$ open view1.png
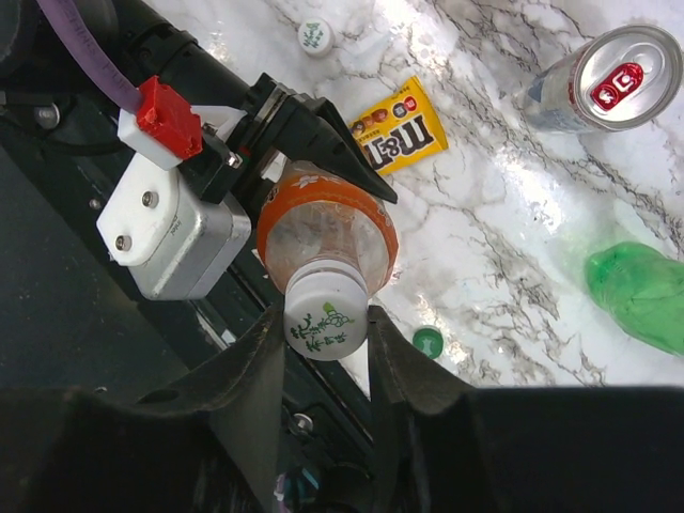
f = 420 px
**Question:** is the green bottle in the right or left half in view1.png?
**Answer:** right

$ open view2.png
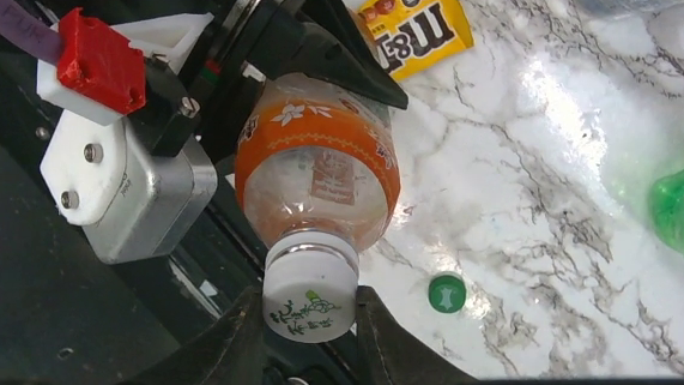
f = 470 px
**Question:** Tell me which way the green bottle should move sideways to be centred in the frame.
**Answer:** left

